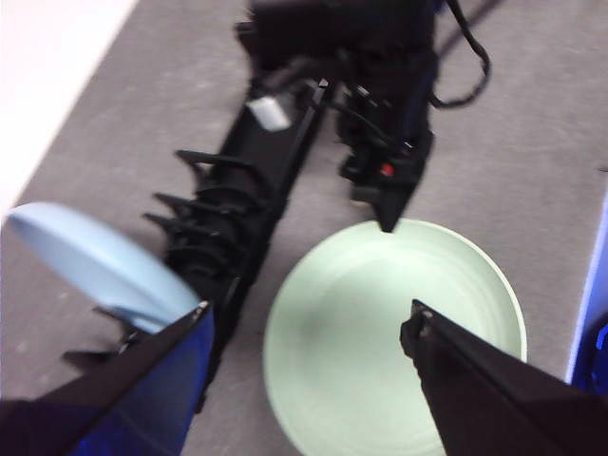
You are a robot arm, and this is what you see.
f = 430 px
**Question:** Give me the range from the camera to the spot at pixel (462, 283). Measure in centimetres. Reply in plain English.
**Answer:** Along the camera's viewing axis, the spot at pixel (462, 283) is 35.3 centimetres out.

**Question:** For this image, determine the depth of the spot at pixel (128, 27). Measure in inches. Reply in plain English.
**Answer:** The spot at pixel (128, 27) is at a depth of 30.1 inches.

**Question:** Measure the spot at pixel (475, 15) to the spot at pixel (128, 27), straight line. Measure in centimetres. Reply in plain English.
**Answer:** The direct distance between the spot at pixel (475, 15) and the spot at pixel (128, 27) works out to 59.9 centimetres.

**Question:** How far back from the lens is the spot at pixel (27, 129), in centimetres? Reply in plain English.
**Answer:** Measured from the camera, the spot at pixel (27, 129) is 69.5 centimetres away.

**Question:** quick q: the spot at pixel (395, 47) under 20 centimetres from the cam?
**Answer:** No

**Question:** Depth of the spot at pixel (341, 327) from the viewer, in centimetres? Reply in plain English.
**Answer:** The camera sees the spot at pixel (341, 327) at a depth of 38.4 centimetres.

